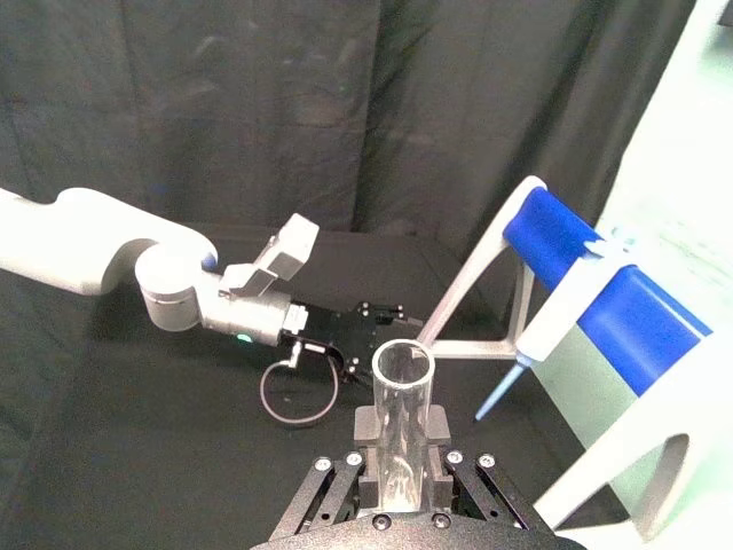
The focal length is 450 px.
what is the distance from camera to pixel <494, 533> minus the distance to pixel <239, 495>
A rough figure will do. Estimated -31 centimetres.
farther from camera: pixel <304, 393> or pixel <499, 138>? pixel <499, 138>
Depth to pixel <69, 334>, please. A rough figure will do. Roughly 99 centimetres.
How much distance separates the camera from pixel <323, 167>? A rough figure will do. That's 83 centimetres.
